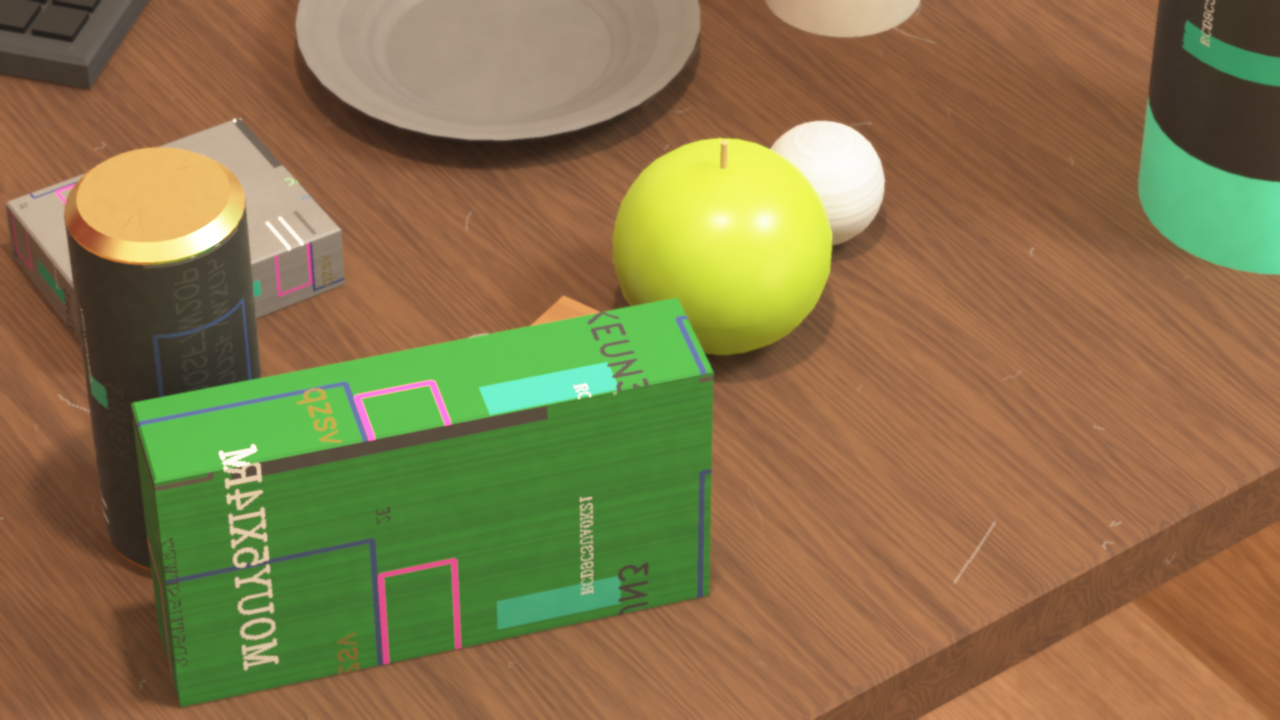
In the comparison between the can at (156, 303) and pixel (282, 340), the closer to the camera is the can at (156, 303).
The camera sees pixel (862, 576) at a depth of 1.145m.
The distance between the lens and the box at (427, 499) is 1.076m.
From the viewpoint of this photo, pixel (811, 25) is 1.360m away.
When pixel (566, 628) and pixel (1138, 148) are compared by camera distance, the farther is pixel (1138, 148).
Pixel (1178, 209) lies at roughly 1.259m from the camera.
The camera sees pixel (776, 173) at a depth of 1.195m.
